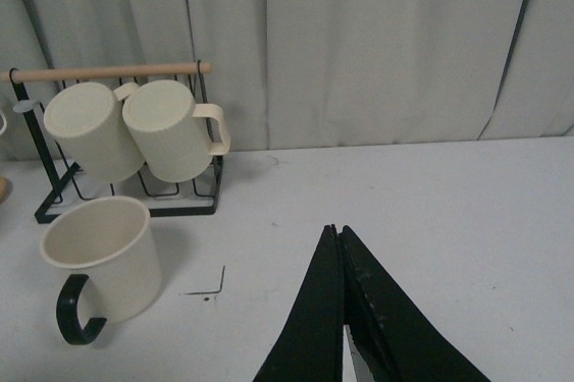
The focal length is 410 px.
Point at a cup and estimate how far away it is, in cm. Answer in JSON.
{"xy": [100, 243], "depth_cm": 41.8}
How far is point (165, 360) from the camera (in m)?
0.349
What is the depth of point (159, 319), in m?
0.384
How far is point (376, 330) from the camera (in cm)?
6.6
